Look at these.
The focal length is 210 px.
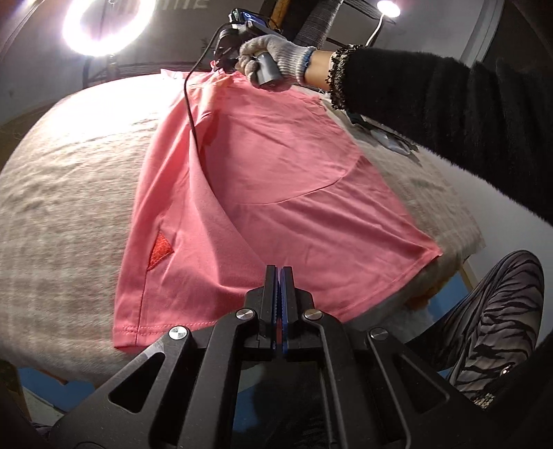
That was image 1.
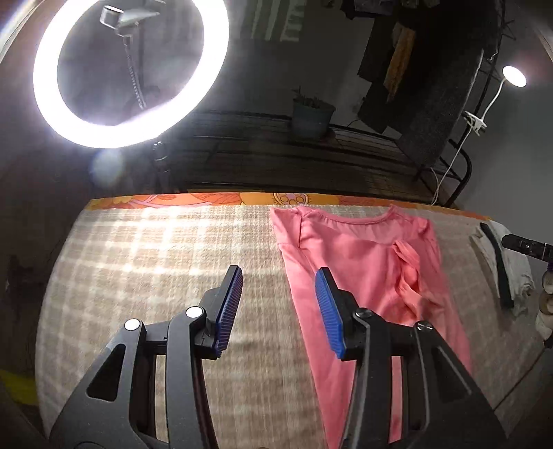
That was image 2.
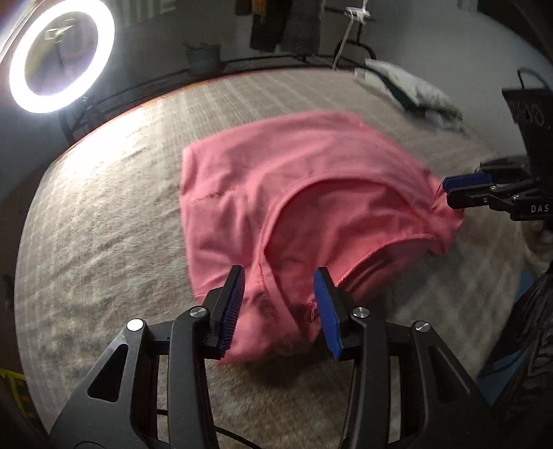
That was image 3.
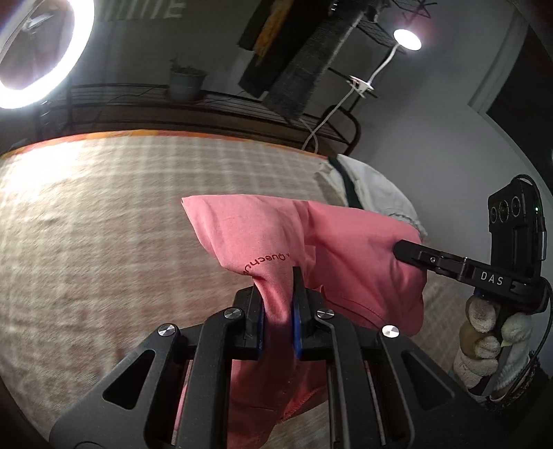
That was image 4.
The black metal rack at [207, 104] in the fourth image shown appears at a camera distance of 0.721 m.
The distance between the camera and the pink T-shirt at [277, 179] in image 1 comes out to 0.233 m.
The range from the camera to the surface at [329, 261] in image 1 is 0.186 m.
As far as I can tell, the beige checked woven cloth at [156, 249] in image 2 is 0.224 m from the camera.
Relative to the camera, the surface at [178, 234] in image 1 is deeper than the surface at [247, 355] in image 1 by 0.089 m.
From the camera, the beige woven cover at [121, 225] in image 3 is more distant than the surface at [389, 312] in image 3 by 0.038 m.
